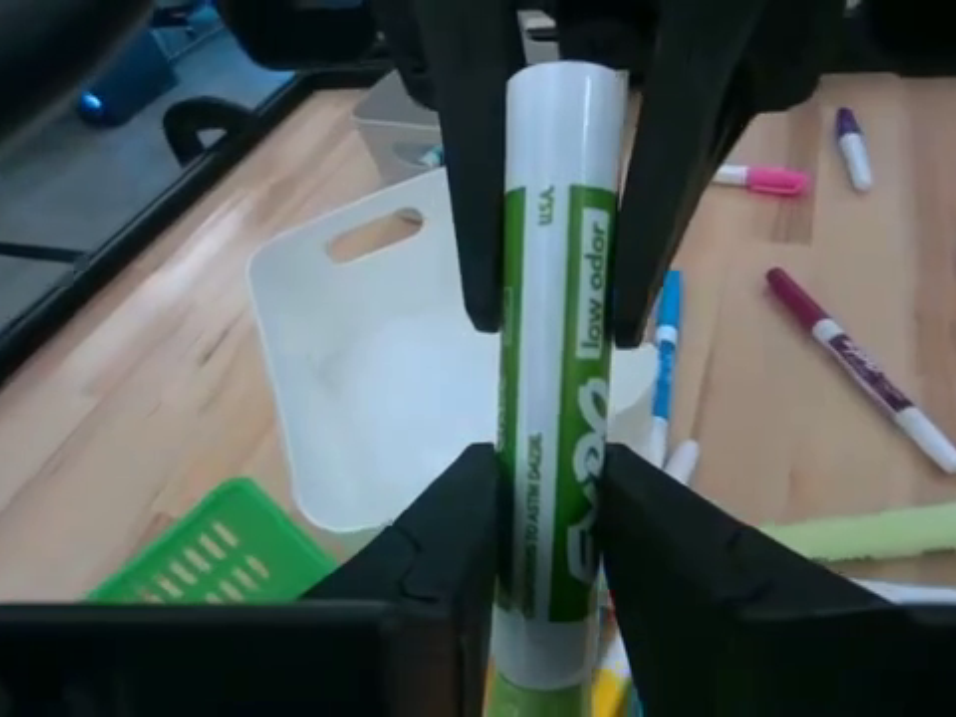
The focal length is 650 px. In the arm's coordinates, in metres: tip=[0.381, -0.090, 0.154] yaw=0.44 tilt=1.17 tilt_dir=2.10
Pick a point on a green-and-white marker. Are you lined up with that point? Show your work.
Green-and-white marker: pixel (552, 339)
Going straight down, the gripper lands at: (552, 477)
Offset right in the image ≈ 0.004 m
Offset up in the image ≈ 0.002 m
Image right, in the arm's axes = (cos(yaw), sin(yaw)) = (cos(0.44), sin(0.44)) = (0.905, 0.426)
Image up, in the arm's axes = (-sin(yaw), cos(yaw)) = (-0.426, 0.905)
Move = offset right · image right + offset up · image up = 0.004 · (0.905, 0.426) + 0.002 · (-0.426, 0.905) = (0.003, 0.004) m
Goal = tip + move = (0.381, -0.090) + (0.003, 0.004) = (0.384, -0.086) m
Distance to move = √(0.003² + 0.004²) = 0.005 m
Lined up (within 0.02 m)? 0.005 < 0.02, so yes
